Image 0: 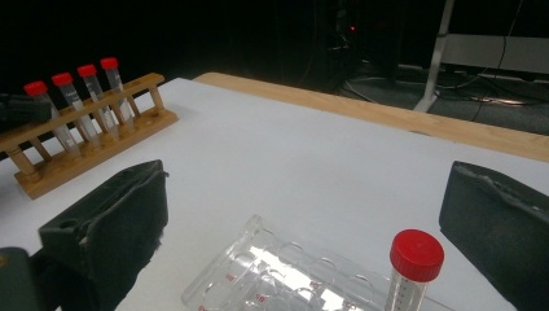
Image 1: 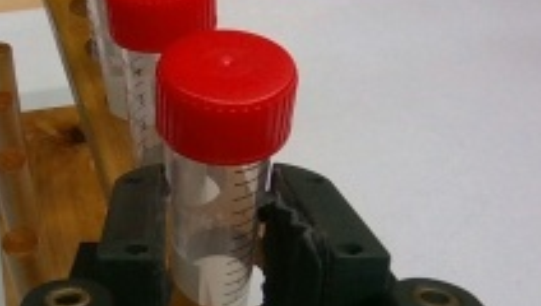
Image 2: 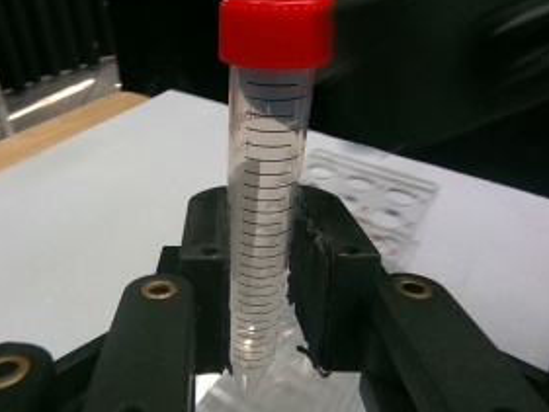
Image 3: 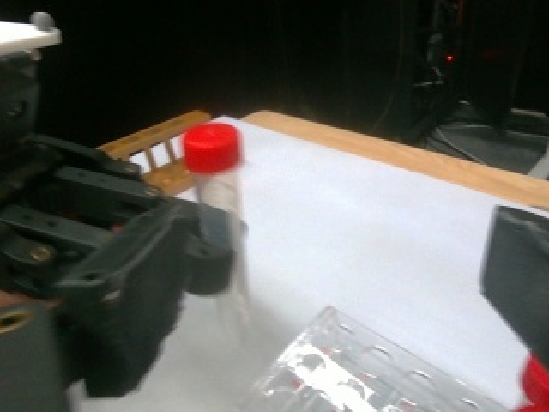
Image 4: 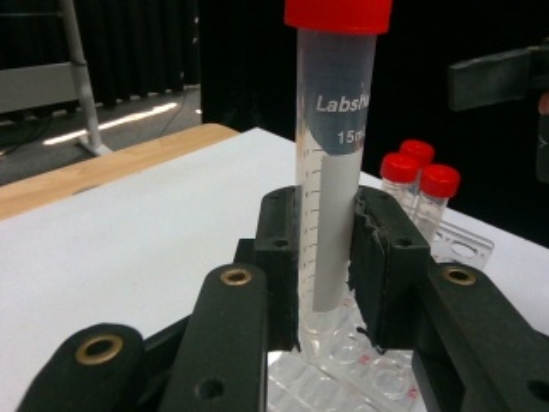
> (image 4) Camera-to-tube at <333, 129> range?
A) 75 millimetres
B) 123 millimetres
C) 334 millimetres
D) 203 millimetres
A
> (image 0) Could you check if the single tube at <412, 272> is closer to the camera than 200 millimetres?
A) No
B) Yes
B
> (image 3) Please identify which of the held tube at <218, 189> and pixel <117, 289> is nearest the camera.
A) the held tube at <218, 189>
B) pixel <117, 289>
B
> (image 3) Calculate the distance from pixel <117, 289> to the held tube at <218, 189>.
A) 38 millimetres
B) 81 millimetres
B
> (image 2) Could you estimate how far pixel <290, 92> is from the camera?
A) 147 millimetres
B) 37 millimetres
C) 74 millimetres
C
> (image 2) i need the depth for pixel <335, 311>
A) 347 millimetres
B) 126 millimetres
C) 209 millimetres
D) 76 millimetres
D
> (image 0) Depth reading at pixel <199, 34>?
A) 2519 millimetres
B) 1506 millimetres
B
